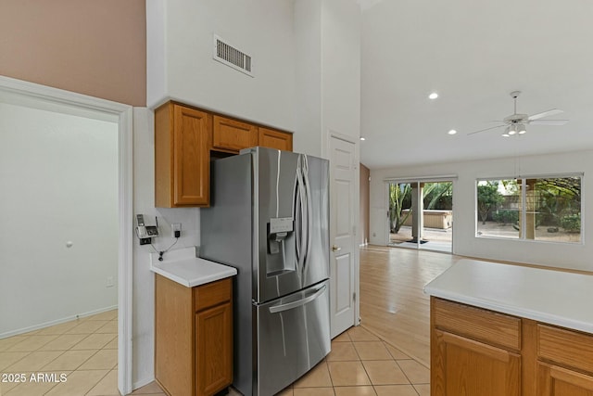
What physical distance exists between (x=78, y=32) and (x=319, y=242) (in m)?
2.33

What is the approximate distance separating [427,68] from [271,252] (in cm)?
365

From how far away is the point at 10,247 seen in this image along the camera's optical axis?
2518mm

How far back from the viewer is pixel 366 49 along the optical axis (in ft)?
11.8

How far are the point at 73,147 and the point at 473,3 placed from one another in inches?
190

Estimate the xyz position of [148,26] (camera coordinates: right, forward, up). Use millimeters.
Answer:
(-1183, 2004, 1372)

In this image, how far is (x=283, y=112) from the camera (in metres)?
2.63

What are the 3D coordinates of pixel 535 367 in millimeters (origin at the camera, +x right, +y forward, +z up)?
(998, 1047, -709)

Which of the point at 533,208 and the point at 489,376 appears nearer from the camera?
the point at 489,376

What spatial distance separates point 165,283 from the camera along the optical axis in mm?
1882

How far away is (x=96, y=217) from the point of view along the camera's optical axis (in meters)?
3.12

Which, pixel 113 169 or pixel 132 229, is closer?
pixel 132 229

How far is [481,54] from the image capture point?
10.8 feet

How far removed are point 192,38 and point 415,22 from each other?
2720 mm

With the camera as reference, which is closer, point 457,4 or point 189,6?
point 189,6

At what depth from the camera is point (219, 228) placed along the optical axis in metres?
2.04

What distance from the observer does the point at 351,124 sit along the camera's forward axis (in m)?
2.87

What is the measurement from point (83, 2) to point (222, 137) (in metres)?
1.27

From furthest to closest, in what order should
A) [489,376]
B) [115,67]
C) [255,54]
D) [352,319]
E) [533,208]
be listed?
1. [533,208]
2. [352,319]
3. [255,54]
4. [115,67]
5. [489,376]

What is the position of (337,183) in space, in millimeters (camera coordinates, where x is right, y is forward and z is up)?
(438, 2660, 158)

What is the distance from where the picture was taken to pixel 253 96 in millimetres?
2369

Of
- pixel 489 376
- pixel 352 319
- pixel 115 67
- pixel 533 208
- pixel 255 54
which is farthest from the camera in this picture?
pixel 533 208

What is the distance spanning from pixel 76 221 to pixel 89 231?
180 mm
